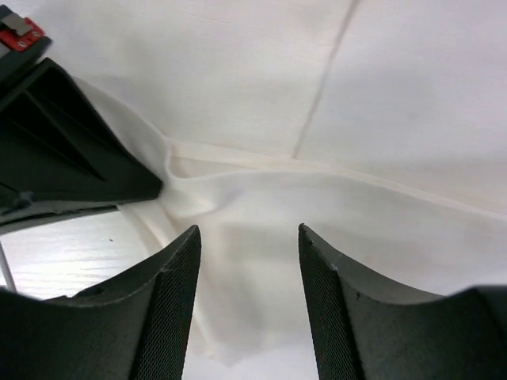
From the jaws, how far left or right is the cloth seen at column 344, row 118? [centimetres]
5.1 to the right

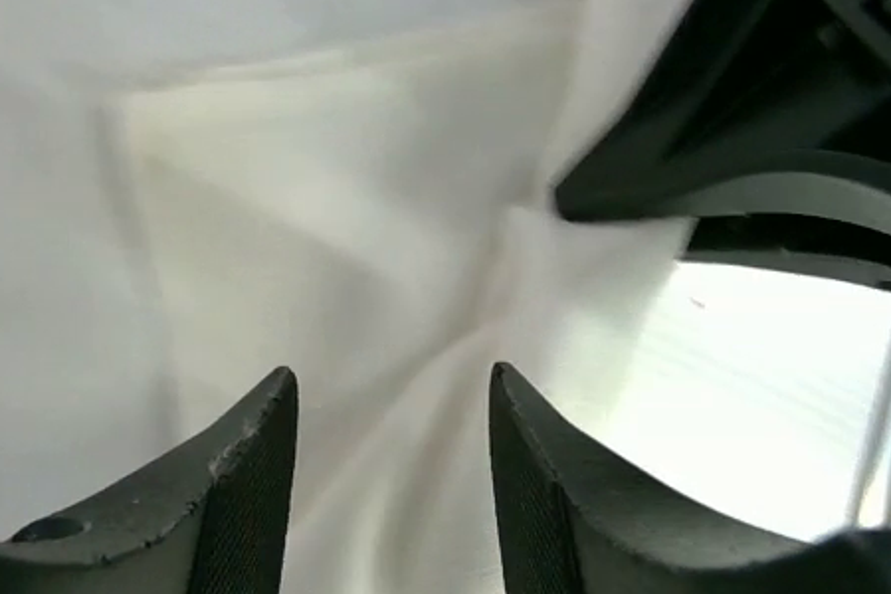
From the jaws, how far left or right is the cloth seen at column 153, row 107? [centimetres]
5.3 to the left

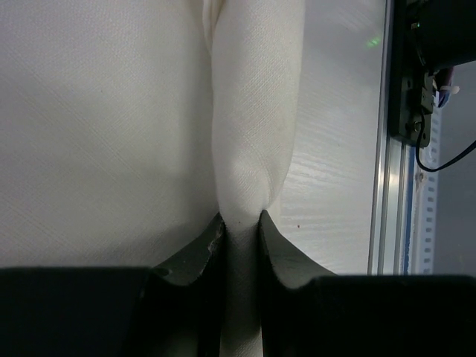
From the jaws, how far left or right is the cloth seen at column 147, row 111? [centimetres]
3.8 to the left

